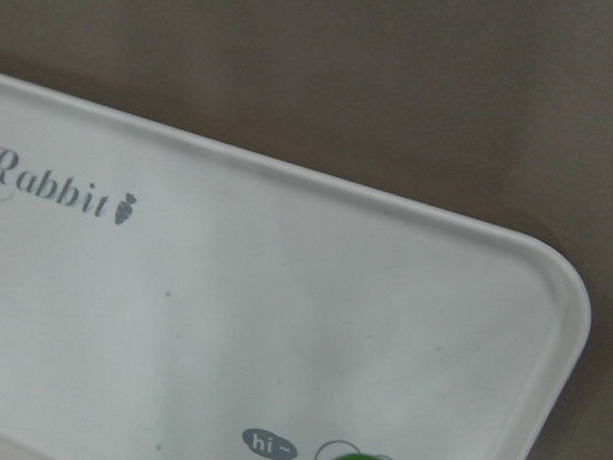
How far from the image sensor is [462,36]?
0.18 m

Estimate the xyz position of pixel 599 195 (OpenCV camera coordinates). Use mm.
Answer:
(104, -12, 182)

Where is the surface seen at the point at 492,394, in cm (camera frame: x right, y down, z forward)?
(7.7, 6.8, 21.0)

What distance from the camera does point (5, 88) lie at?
22.8 cm

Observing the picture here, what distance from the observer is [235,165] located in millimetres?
210

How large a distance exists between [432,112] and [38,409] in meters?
0.26

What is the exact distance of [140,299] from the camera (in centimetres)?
24.4

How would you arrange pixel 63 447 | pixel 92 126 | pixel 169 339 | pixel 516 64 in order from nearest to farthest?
pixel 516 64 → pixel 92 126 → pixel 169 339 → pixel 63 447

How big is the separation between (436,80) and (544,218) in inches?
2.52

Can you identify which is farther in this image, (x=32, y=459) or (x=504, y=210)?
(x=32, y=459)

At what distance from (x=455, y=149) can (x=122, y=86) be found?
5.40 inches

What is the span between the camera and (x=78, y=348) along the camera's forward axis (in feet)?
0.86

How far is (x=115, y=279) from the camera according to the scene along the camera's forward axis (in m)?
0.24

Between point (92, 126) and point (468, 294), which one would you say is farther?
point (92, 126)

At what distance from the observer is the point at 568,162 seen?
181mm

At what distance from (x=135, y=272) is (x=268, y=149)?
0.291 ft

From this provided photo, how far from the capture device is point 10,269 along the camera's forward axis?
0.26 meters

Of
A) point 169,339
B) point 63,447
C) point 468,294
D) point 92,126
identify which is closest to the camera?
point 468,294

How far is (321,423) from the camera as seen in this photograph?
0.782ft

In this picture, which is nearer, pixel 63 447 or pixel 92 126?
pixel 92 126

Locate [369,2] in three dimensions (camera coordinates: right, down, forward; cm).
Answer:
(2.2, -8.0, 18.3)

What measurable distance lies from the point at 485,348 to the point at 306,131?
0.369 feet

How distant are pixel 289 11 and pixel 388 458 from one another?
19.4 cm
